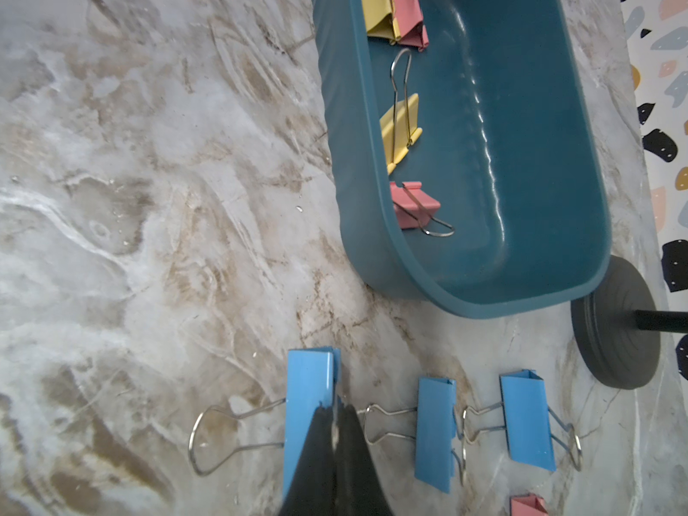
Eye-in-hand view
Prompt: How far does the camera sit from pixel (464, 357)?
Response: 200 mm

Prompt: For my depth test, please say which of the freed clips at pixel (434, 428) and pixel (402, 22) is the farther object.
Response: Pixel (402, 22)

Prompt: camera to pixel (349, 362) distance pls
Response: 164 mm

